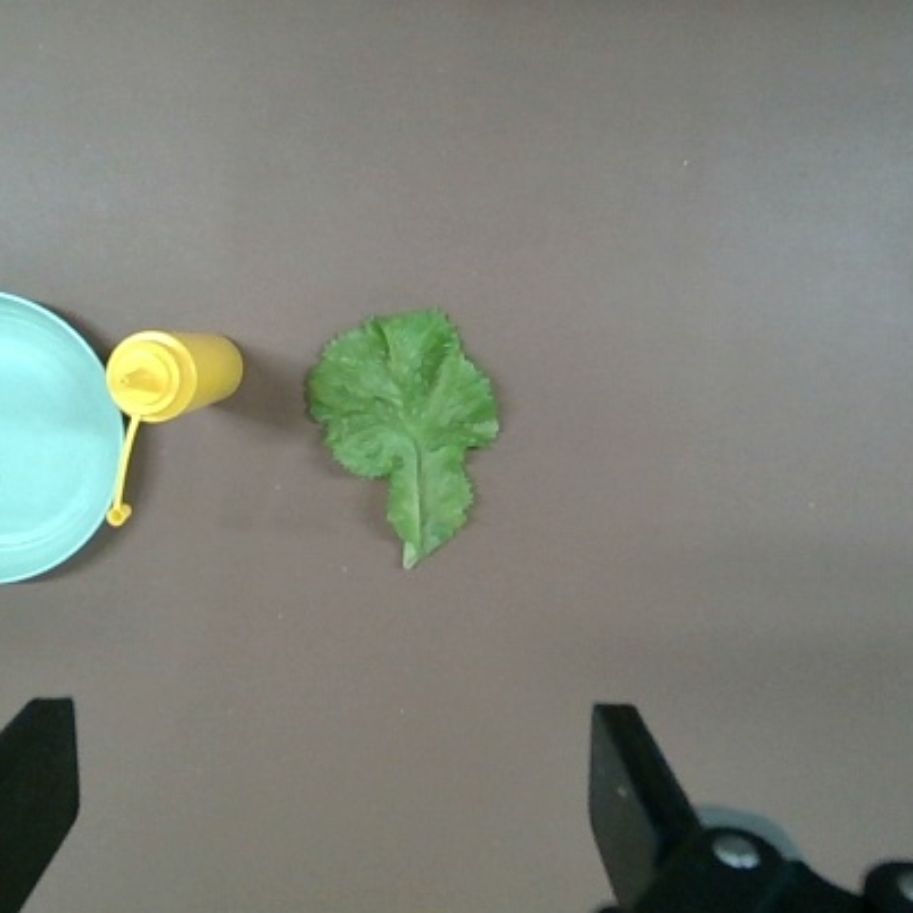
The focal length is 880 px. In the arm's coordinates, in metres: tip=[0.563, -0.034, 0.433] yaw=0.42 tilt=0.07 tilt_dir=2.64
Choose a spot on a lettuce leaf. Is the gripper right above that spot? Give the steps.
Lettuce leaf: at (408, 413)
Going straight down, the gripper lands at: (403, 454)
Gap right in the picture ≈ 0.004 m
Gap up in the picture ≈ 0.027 m
Picture right, in the arm's axes = (cos(yaw), sin(yaw)) = (cos(0.42), sin(0.42)) = (0.913, 0.408)
Picture up, in the arm's axes = (-sin(yaw), cos(yaw)) = (-0.408, 0.913)
Move = gap right * picture right + gap up * picture up = 0.004 * (0.913, 0.408) + 0.027 * (-0.408, 0.913) = (-0.007, 0.026) m
New position = tip + move = (0.563, -0.034) + (-0.007, 0.026) = (0.556, -0.008) m
Length of the move = sqrt((-0.007)^2 + 0.026^2) = 0.027 m
Lined up (within 0.02 m)? 0.027 >= 0.02, so no
